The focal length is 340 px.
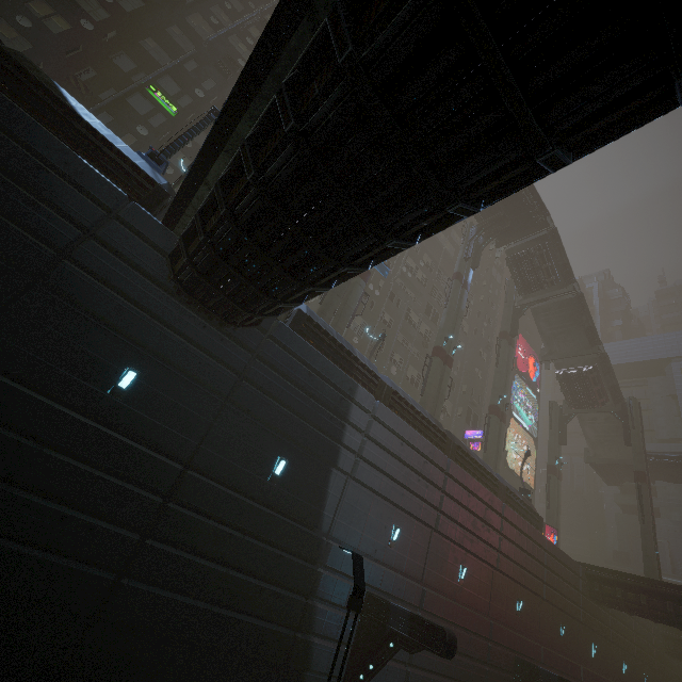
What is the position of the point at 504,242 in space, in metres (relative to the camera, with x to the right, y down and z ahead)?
(17.76, -10.70, 37.03)

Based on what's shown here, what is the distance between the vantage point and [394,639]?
11.5 metres

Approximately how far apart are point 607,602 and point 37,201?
128 feet

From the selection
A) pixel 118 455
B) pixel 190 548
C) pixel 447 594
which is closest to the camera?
pixel 118 455

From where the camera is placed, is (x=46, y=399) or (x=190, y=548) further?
(x=190, y=548)

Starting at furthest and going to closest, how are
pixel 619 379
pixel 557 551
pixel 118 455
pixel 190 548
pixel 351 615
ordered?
pixel 619 379
pixel 557 551
pixel 351 615
pixel 190 548
pixel 118 455

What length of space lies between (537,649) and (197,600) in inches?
837

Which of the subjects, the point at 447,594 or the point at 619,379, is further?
the point at 619,379

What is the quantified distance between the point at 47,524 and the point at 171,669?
508 centimetres

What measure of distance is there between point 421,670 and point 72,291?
19154mm

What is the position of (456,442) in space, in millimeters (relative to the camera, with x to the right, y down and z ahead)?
(6787, 5973, 20016)

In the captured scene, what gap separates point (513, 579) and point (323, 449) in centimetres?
1574

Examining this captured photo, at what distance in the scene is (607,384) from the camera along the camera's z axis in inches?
1432

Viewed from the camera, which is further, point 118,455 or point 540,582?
point 540,582

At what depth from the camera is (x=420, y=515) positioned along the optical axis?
15.9 m

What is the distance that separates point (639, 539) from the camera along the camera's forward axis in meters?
45.2

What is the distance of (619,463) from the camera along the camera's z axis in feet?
128

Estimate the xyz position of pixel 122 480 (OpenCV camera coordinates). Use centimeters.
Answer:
(-588, 373, 915)

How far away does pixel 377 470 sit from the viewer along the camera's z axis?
15023 mm

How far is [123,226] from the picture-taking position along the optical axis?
10.4 meters

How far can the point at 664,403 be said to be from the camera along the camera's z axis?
173 ft

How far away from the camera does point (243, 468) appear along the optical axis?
11297mm

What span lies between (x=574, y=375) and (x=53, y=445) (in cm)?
4280
